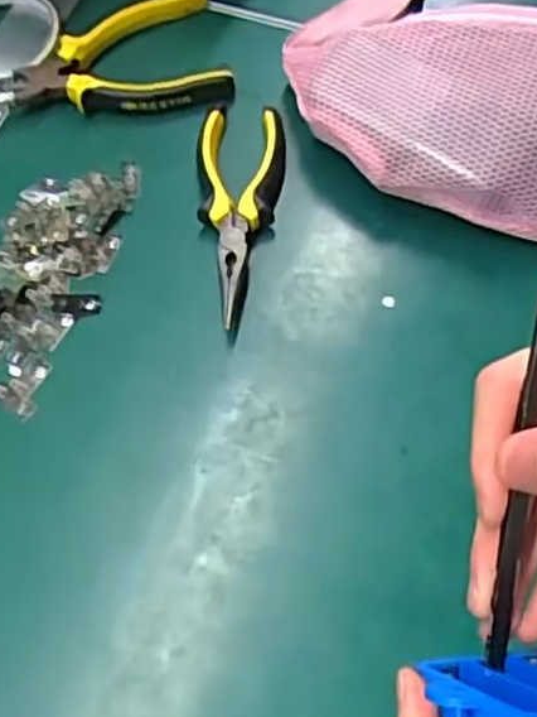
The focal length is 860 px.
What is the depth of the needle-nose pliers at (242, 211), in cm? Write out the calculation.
Opposite edges: (225, 108), (225, 334)
Actual span parallel to the image plane ≈ 14.2 cm
Span in the image = 334 − 108 = 226 px
Distance = focal length × actual span ÷ span in the image = 860 × 14.2 ÷ 226 = 54.0 cm
